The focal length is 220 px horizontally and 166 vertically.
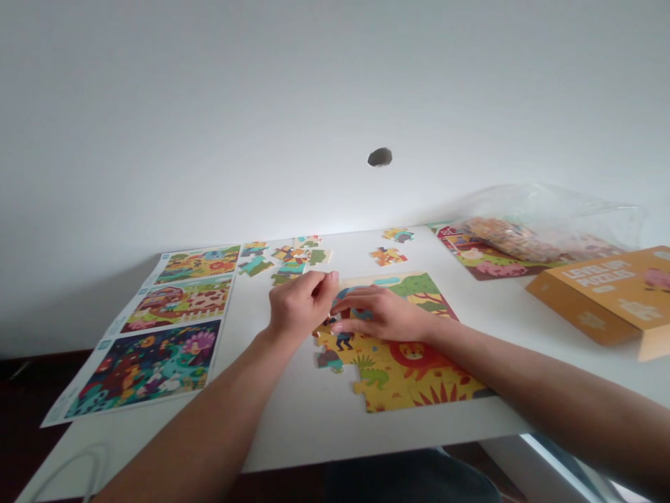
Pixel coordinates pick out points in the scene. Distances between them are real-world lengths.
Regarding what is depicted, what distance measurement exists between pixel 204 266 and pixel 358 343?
1.216 feet

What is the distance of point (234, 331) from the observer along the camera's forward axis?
0.33 meters

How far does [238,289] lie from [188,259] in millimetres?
185

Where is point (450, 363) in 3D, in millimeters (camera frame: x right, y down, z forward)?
(140, 179, 260)

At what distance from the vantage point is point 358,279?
395mm

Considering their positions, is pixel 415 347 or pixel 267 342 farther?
pixel 415 347

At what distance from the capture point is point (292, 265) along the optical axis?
1.452 feet

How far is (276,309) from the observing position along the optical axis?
247mm

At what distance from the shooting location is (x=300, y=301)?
233 millimetres

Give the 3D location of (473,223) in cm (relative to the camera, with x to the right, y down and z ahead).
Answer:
(29.6, -7.8, 44.4)

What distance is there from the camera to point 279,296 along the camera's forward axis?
0.782ft

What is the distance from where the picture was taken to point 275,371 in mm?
239

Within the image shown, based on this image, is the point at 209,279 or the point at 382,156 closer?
the point at 382,156

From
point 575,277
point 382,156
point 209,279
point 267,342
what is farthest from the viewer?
point 209,279

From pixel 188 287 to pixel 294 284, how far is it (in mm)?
294

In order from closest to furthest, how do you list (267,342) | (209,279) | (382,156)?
(267,342) < (382,156) < (209,279)

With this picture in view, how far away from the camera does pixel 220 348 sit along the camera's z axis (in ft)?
1.04

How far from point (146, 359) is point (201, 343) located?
0.07 metres

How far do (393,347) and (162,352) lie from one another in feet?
1.05

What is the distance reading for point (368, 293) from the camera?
276mm

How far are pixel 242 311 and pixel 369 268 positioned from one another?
0.778 ft

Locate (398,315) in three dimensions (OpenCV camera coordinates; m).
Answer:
(0.075, 0.097, 0.251)

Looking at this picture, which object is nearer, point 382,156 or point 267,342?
point 267,342
